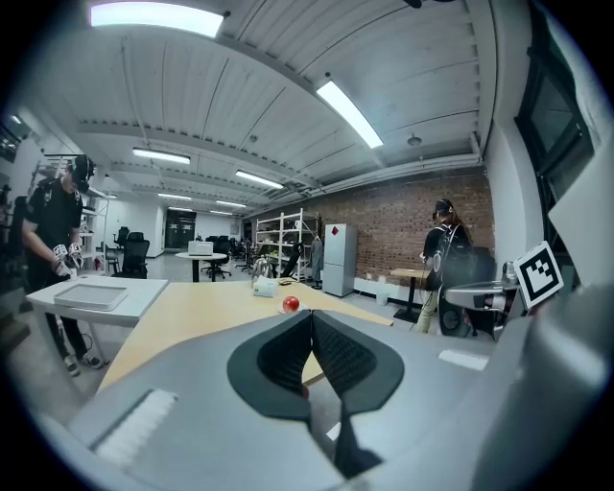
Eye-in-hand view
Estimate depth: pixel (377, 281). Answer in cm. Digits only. 284.1
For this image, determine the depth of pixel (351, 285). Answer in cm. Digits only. 309.8
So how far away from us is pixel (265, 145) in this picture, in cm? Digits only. 236.0
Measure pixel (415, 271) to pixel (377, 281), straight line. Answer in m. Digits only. 1.017
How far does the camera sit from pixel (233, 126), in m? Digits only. 1.781
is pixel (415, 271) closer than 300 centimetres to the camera yes
